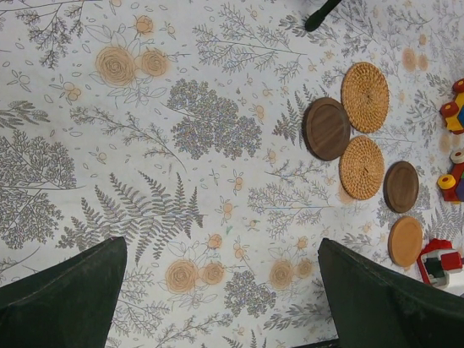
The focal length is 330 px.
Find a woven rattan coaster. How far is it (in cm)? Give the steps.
Pixel: (364, 88)
Endpoints: (365, 62), (365, 132)
Apparent span = 132 - 62 = 70 px
Physical span ≈ 10.5 cm
Distance from the camera = focal length · physical span / apparent span = 330 · 10.5 / 70 = 49.5 cm
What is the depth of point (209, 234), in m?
0.40
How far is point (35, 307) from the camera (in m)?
0.08
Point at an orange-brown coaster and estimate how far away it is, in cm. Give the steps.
Pixel: (406, 234)
Endpoints: (405, 216), (405, 266)
Apparent span = 266 - 216 = 50 px
Physical span ≈ 9.0 cm
Distance from the camera = focal length · physical span / apparent span = 330 · 9.0 / 50 = 59.4 cm
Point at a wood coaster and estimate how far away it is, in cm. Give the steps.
Pixel: (327, 122)
Endpoints: (328, 97), (328, 160)
Apparent span = 160 - 97 = 63 px
Physical span ≈ 8.8 cm
Distance from the camera = focal length · physical span / apparent span = 330 · 8.8 / 63 = 46.1 cm
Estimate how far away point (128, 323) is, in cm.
35.9
